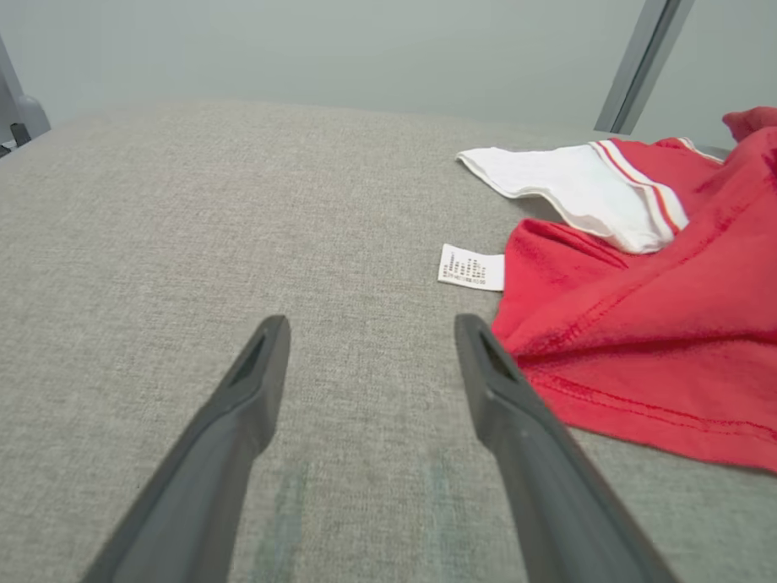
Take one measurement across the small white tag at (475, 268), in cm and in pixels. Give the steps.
Real size: about 3.1 cm
Opposite edges: (440, 262), (503, 274)
Size in the image = sqrt((503 - 440)^2 + (274 - 262)^2) = 64 px
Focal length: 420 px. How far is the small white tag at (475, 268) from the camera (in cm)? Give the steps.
Depth = focal length * real size / size in the image = 420 * 3.1 / 64 = 20.3 cm
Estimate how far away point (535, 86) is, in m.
0.624
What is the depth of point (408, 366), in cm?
16.4
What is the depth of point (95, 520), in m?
0.123
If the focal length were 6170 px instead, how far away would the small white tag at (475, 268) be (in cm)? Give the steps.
Depth = focal length * real size / size in the image = 6170 * 3.1 / 64 = 298.9 cm
